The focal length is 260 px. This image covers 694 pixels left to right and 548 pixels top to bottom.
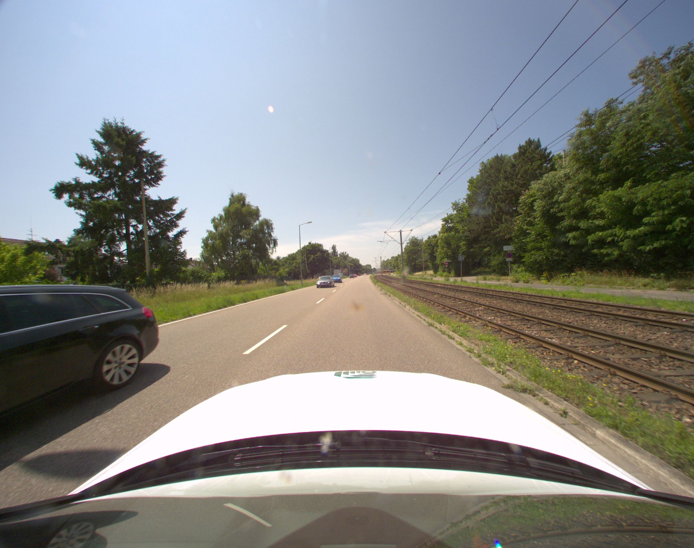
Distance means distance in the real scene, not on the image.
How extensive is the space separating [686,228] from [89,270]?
137ft

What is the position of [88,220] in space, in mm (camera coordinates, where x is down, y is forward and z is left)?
(-4728, 23710, 24020)

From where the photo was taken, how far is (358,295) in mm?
18892

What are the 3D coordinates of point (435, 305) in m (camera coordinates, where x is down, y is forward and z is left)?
(1.44, 11.60, -3.74)

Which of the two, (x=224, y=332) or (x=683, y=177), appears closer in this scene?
(x=224, y=332)

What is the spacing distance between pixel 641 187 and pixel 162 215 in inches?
1544

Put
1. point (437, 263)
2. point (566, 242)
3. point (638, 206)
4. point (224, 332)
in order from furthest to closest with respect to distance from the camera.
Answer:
point (437, 263), point (566, 242), point (638, 206), point (224, 332)

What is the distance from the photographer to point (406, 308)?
429 inches

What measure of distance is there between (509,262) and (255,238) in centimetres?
3249

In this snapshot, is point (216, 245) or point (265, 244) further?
point (216, 245)

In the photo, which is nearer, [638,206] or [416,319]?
[416,319]

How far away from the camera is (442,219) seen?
40571 millimetres

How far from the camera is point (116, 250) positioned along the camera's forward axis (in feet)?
78.4

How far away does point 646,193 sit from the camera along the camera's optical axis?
1339 centimetres

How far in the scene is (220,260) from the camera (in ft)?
138

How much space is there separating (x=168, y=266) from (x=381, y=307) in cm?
2479

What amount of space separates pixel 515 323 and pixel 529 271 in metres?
23.5

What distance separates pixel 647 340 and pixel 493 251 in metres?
30.7

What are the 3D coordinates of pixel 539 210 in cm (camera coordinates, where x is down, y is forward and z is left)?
(-492, 2080, -1500)

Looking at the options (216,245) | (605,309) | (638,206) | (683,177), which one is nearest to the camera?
(605,309)

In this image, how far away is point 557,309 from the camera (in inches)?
351

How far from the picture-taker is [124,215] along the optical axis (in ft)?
75.1

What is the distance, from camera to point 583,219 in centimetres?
1899
